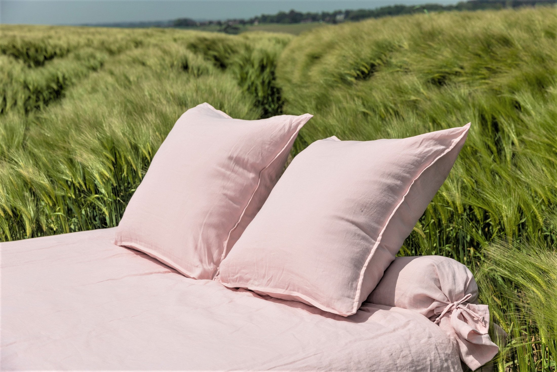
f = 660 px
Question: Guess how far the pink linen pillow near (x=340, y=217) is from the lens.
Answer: The camera is separated from the pink linen pillow near (x=340, y=217) by 1.713 m.

